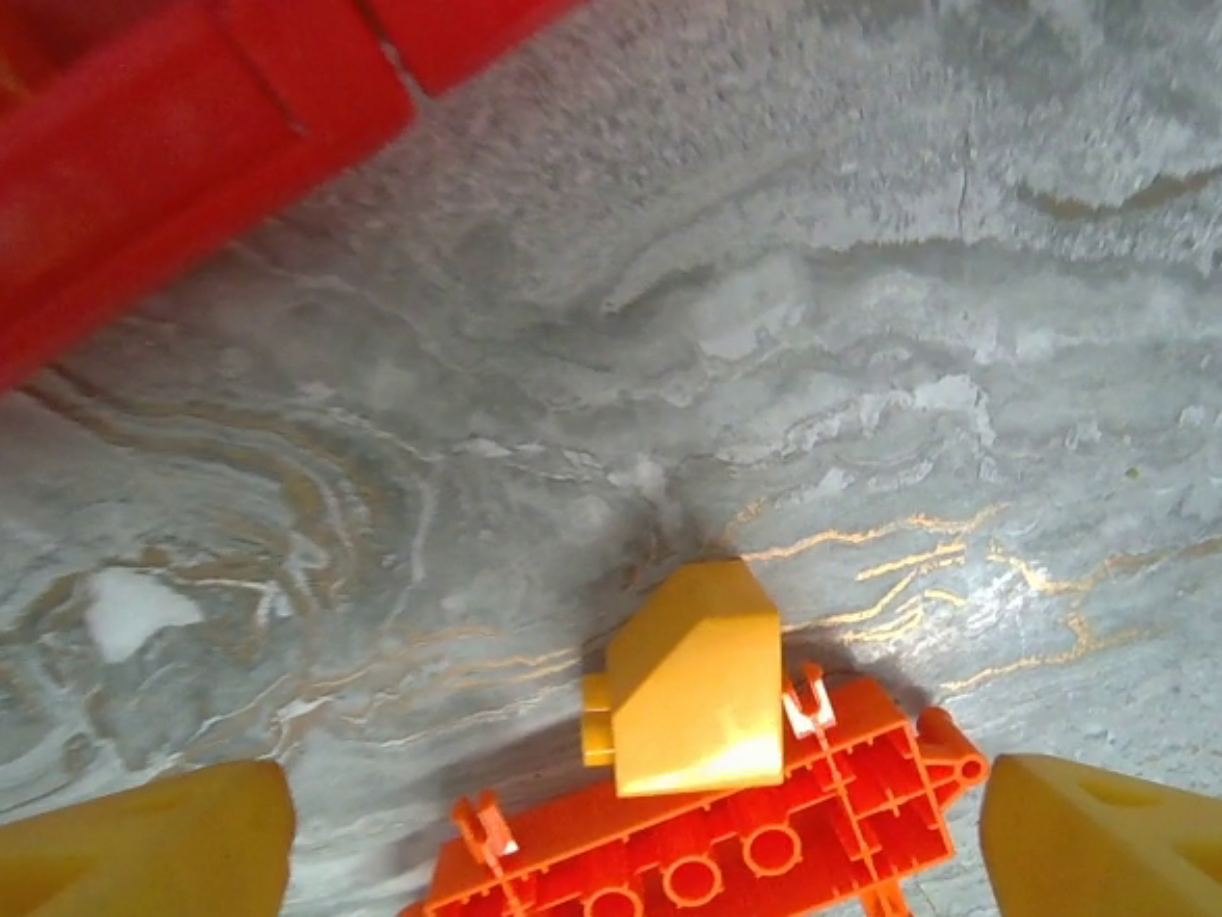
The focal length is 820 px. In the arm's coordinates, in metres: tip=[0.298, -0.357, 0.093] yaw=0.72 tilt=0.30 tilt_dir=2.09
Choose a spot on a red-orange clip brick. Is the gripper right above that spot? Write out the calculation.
Red-orange clip brick: at (576, 897)
Spot straight below the gripper: (613, 648)
Offset right in the image ~ -0.007 m
Offset up in the image ~ -0.052 m
Image right, in the arm's axes = (cos(yaw), sin(yaw)) = (cos(0.72), sin(0.72)) = (0.752, 0.659)
Image up, in the arm's axes = (-sin(yaw), cos(yaw)) = (-0.659, 0.752)
Move = offset right * image right + offset up * image up = -0.007 * (0.752, 0.659) + (-0.052) * (-0.659, 0.752) = (0.029, -0.044) m
Target = tip + move = (0.298, -0.357) + (0.029, -0.044) = (0.327, -0.401) m
Distance to move = sqrt(0.029**2 + (-0.044)**2) = 0.053 m
Lined up (within 0.02 m)? 0.053 >= 0.02, so no
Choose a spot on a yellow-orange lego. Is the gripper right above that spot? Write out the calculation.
Yellow-orange lego: at (682, 710)
Spot straight below the gripper: (613, 648)
Offset right in the image ~ 0.012 m
Offset up in the image ~ -0.006 m
Image right, in the arm's axes = (cos(yaw), sin(yaw)) = (cos(0.72), sin(0.72)) = (0.752, 0.659)
Image up, in the arm's axes = (-sin(yaw), cos(yaw)) = (-0.659, 0.752)
Move = offset right * image right + offset up * image up = 0.012 * (0.752, 0.659) + (-0.006) * (-0.659, 0.752) = (0.013, 0.003) m
Target = tip + move = (0.298, -0.357) + (0.013, 0.003) = (0.311, -0.354) m
Distance to move = sqrt(0.013**2 + 0.003**2) = 0.013 m
Lined up (within 0.02 m)? 0.013 < 0.02, so yes
